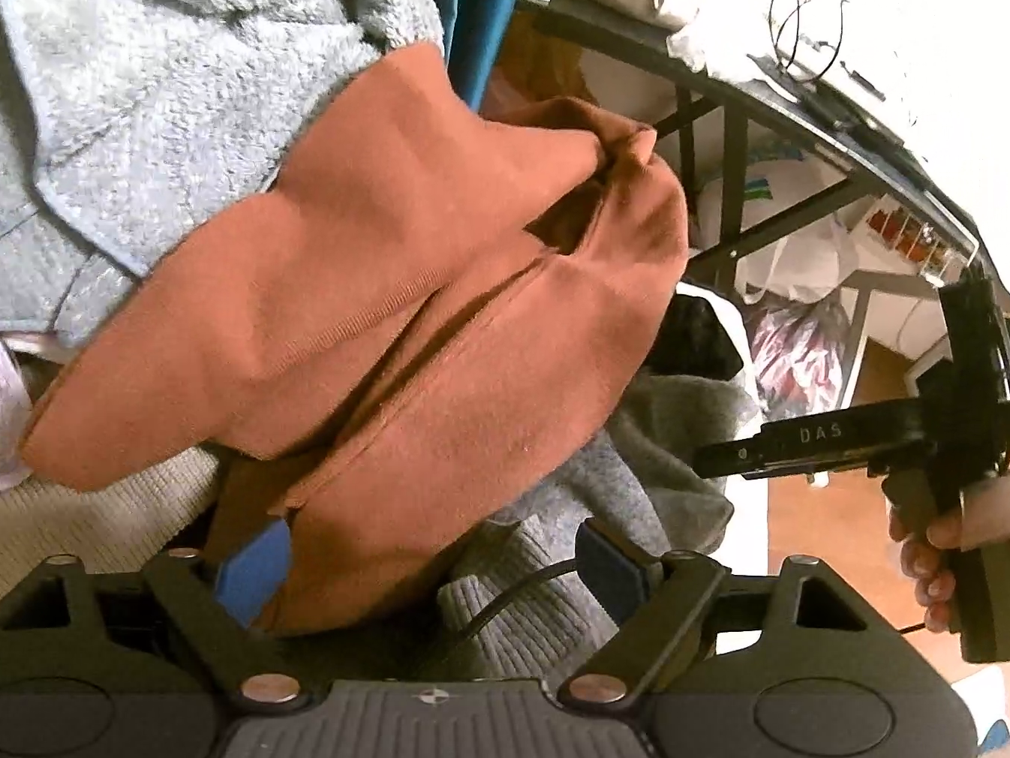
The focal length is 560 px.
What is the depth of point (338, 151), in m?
0.226
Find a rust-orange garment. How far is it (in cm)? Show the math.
Position in the image: (444, 293)
Opposite edges: (247, 198), (523, 491)
Size in pixels = sqrt((523 - 247)^2 + (491 - 198)^2) = 403 px
True size: about 17.4 cm
Distance from the camera = focal length * true size / size in pixels = 560 * 17.4 / 403 = 24.2 cm
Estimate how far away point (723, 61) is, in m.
0.437
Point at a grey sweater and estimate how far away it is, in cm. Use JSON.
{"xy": [102, 70], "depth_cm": 17.5}
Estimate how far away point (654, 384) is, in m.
0.297
